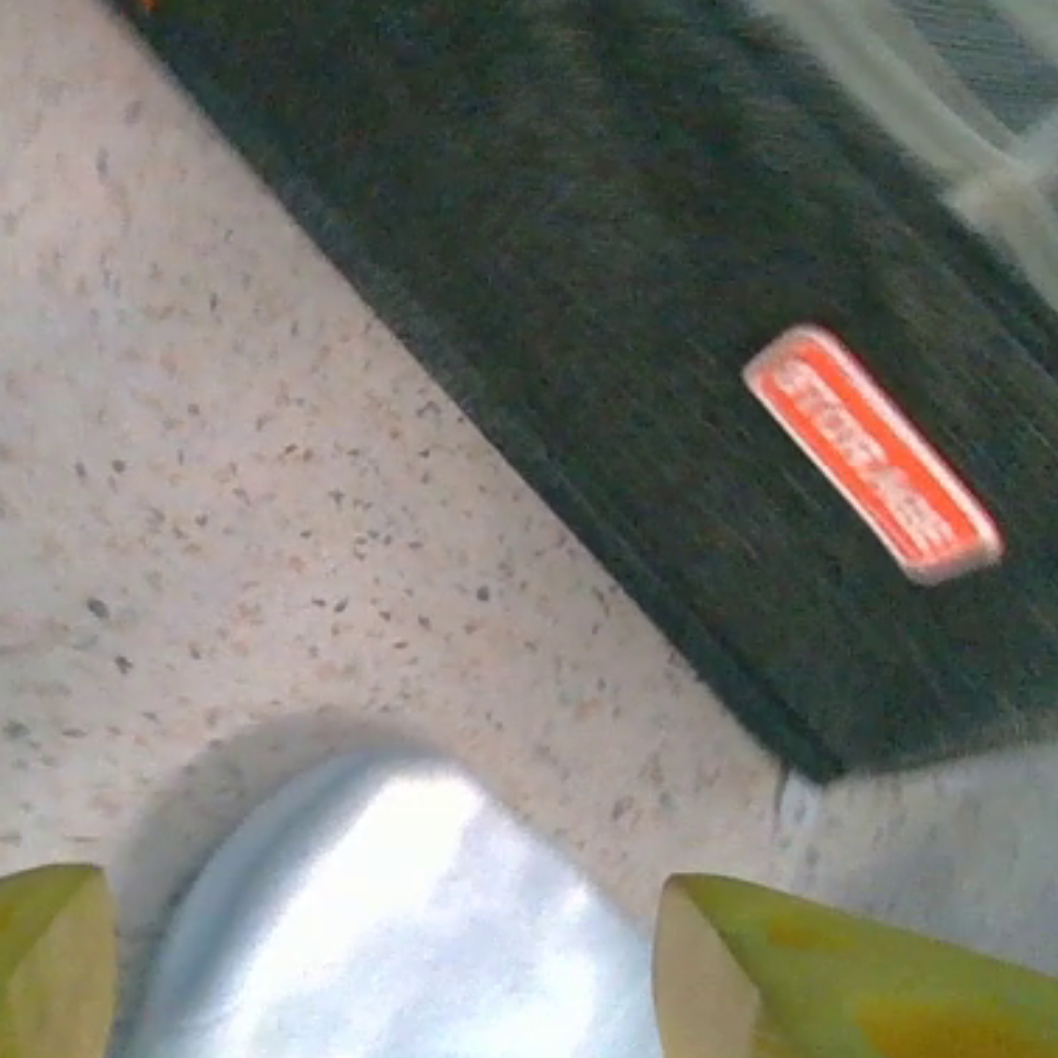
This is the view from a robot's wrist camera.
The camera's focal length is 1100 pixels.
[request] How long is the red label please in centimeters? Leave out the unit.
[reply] 4.9
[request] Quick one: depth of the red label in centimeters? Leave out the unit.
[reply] 17.8
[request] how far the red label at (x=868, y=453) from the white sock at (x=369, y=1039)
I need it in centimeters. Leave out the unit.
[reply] 13.1
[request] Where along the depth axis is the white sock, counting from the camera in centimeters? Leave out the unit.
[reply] 19.1
